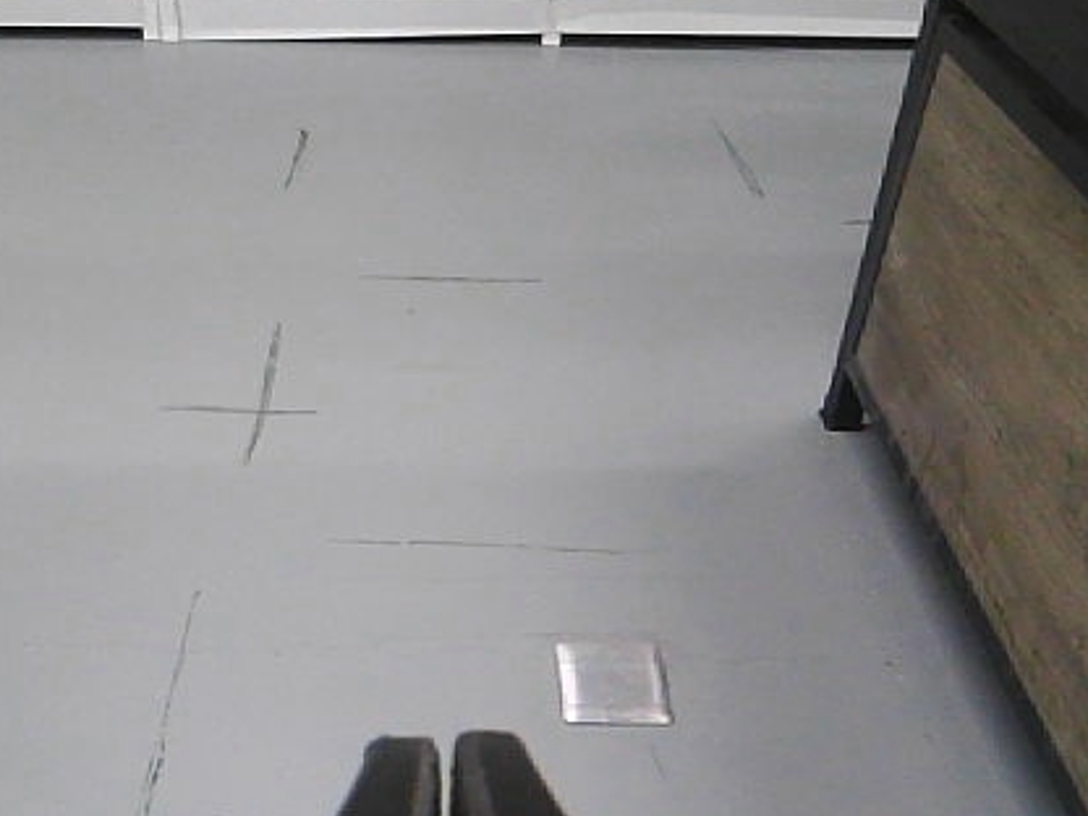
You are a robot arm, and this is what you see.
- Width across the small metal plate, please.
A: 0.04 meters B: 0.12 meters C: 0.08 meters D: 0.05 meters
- B
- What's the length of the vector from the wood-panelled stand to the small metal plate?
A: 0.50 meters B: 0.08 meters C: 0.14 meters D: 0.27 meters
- A
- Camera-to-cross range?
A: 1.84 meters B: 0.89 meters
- A
